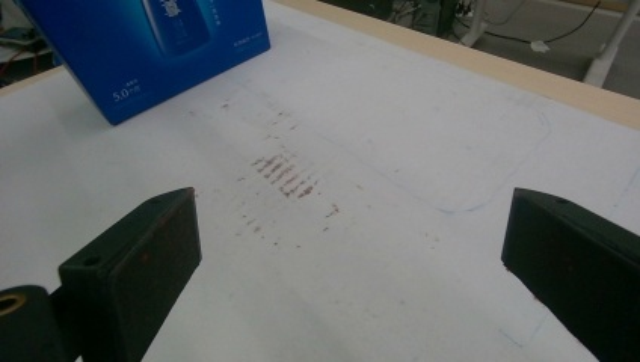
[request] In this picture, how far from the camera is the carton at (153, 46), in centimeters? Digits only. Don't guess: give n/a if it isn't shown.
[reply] 40.5
